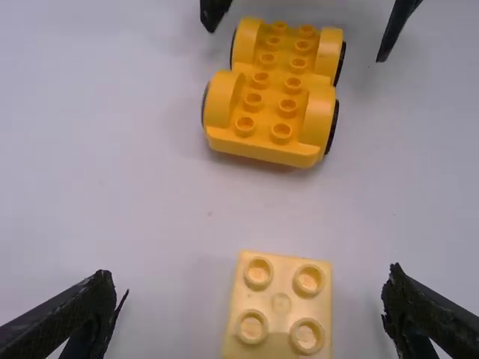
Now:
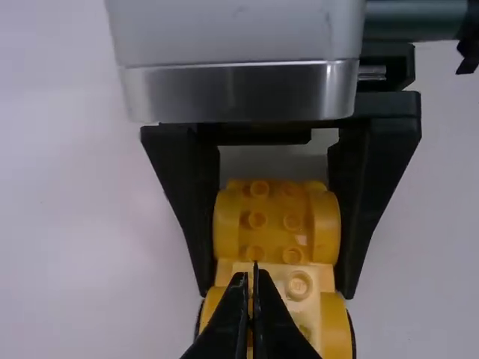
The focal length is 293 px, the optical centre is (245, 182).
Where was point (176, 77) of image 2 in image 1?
moved
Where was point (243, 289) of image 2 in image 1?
on the gripper
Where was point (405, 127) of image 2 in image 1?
out of view
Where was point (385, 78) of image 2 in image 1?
out of view
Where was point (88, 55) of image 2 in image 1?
out of view
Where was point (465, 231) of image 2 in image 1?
out of view
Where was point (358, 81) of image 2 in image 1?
out of view
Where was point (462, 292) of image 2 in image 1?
out of view
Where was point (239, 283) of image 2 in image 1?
on the gripper
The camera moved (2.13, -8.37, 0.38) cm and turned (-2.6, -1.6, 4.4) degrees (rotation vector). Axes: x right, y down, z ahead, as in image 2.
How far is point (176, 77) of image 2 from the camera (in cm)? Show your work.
Same point in image 1: it moved, so can't triangulate
Depth by eye ≈ 6.2 cm
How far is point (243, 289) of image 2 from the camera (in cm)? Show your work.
Same point in image 1: it moves with the camera, so can't triangulate
Depth by eye ≈ 7.9 cm
